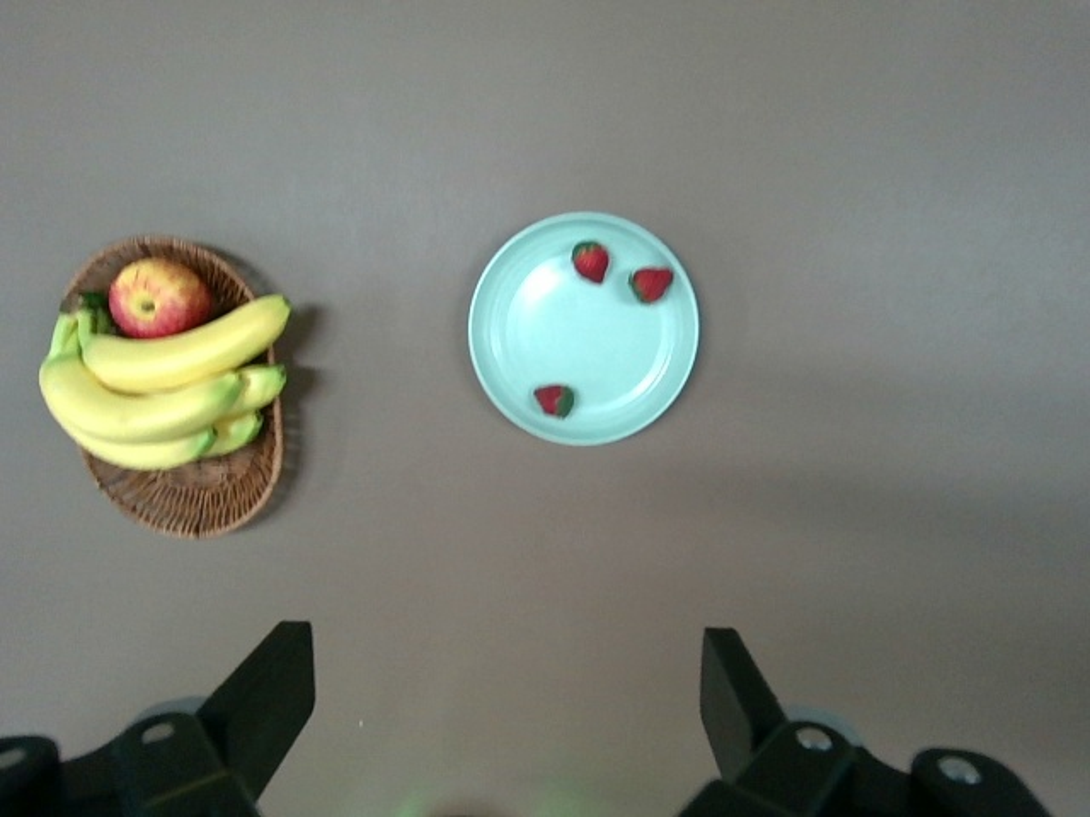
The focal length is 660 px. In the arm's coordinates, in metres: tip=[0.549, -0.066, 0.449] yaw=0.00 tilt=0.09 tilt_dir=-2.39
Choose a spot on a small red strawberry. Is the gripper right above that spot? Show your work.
Small red strawberry: at (557, 399)
Where the gripper would land: (572, 410)
Error right in the image ~ -0.012 m
Error up in the image ~ 0.013 m
Image right, in the arm's axes = (cos(yaw), sin(yaw)) = (cos(0.00), sin(0.00)) = (1.000, 0.000)
Image up, in the arm's axes = (-sin(yaw), cos(yaw)) = (0.000, 1.000)
Move = error right * image right + error up * image up = -0.012 * (1.000, 0.000) + 0.013 * (0.000, 1.000) = (-0.012, 0.013) m
New position = tip + move = (0.549, -0.066) + (-0.012, 0.013) = (0.537, -0.053) m
Distance to move = sqrt((-0.012)**2 + 0.013**2) = 0.018 m
Lined up (within 0.02 m)? 0.018 < 0.02, so yes
